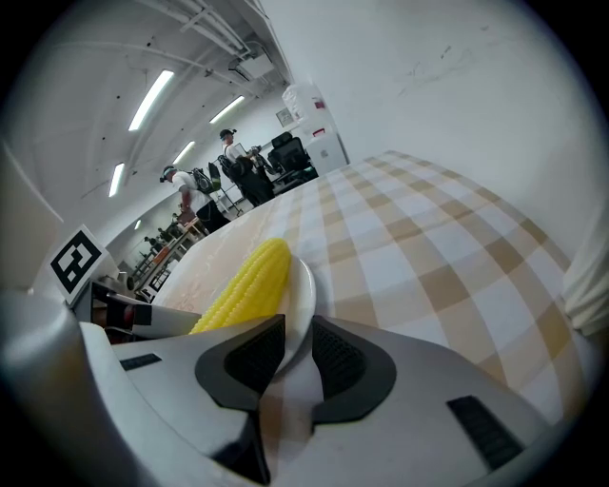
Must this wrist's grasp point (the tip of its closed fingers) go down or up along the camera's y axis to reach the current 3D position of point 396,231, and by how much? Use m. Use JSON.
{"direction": "up", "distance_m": 0.064}

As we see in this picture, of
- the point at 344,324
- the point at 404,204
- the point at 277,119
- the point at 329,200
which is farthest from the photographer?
the point at 277,119

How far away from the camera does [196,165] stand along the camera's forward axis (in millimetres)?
3597

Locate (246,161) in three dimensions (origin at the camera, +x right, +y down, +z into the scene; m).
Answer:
(-0.538, -0.806, 1.244)

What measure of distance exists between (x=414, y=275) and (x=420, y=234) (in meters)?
0.046

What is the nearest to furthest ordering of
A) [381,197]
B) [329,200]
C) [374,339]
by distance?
[374,339] → [381,197] → [329,200]

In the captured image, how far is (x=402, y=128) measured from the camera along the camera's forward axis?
23.5 cm

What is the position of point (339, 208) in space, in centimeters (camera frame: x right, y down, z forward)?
(5.8, -5.2, 21.2)

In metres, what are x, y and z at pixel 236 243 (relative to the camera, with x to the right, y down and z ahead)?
(-0.151, 0.000, 0.315)

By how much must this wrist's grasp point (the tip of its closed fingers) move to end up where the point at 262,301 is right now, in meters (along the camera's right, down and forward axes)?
(-0.026, -0.005, 0.005)

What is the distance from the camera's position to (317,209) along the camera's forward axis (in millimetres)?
243

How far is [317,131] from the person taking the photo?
105.0 cm

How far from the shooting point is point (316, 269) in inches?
5.69

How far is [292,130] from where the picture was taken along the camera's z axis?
11.907ft

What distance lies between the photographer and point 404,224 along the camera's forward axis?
12.9 cm

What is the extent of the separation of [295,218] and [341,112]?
2.719 feet

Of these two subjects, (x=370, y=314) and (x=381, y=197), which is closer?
(x=370, y=314)

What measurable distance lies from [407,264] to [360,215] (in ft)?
0.308

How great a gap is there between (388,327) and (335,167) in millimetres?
1351

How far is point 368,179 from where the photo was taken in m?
0.240

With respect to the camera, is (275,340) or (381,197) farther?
(381,197)

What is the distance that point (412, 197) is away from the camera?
151mm

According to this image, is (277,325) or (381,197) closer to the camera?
(277,325)

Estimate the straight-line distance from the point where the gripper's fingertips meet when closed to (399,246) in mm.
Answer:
108

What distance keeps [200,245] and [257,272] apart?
1.757 ft

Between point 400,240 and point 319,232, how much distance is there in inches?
3.94

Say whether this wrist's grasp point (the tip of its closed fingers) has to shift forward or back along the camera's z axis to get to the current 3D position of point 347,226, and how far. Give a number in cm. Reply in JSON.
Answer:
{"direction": "forward", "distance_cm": 6.4}
